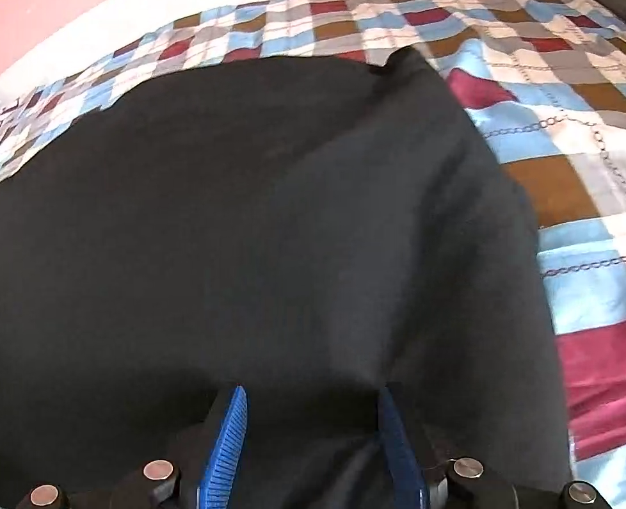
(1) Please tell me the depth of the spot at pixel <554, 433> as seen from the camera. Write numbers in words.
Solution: ten centimetres
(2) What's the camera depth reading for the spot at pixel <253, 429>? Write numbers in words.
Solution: twelve centimetres
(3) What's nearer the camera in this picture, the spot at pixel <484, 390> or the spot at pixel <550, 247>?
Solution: the spot at pixel <484, 390>
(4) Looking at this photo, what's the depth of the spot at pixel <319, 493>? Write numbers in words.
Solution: ten centimetres
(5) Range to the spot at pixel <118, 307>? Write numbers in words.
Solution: fifteen centimetres
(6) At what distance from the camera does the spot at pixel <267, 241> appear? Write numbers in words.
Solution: fifteen centimetres
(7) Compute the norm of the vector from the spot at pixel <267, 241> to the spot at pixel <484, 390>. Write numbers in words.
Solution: ten centimetres
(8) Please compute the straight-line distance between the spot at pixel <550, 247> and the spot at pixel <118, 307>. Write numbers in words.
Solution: twenty-four centimetres
